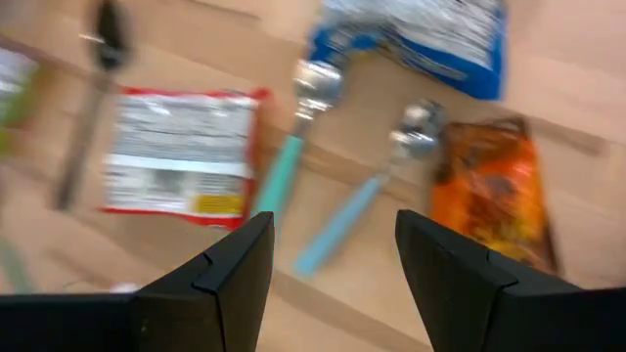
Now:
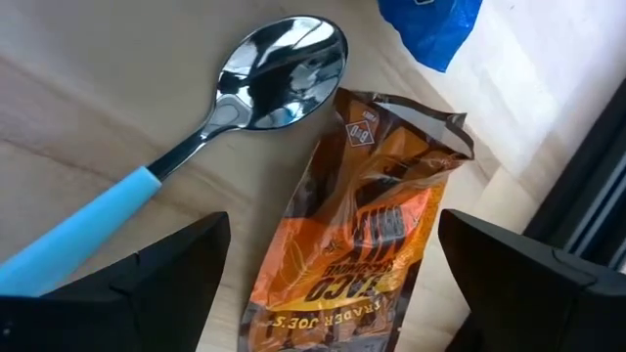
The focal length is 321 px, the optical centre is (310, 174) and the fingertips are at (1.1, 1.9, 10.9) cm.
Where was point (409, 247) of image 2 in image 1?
[527, 191]
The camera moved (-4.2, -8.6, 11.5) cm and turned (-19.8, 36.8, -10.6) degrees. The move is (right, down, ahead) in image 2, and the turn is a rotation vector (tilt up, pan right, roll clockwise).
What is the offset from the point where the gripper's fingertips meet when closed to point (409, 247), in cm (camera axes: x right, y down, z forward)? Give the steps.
In image 1: (527, 191)
Lens distortion: small
With the camera's turn undone = (527, 191) rotated by (19.8, -36.8, 10.6) degrees = (300, 98)
Disparity in y = 98 − 247 = -149 px
Pixels from centre = 98 − 174 = -76 px
Depth = (focal length × move down − pixels from centre × move ahead) ÷ disparity = (321 × (-8.6) − (-76) × 11.5) ÷ (-149) = (-2760.6 − (-874)) ÷ (-149) = -1886.6 ÷ (-149) = 12.7 cm
Right of the camera = (x − centre x) × depth ÷ focal length = (409 − 310) × 12.7 ÷ 321 = 3.9 cm
Down from the camera = (y − centre y) × depth ÷ focal length = (247 − 174) × 12.7 ÷ 321 = 2.9 cm
From the fingertips = (right, down, depth) − fingertips = (3.9, 2.9, 12.7) − (1.1, 1.9, 10.9) = (2.8, 1.0, 1.8) cm
Between the fingers? maybe
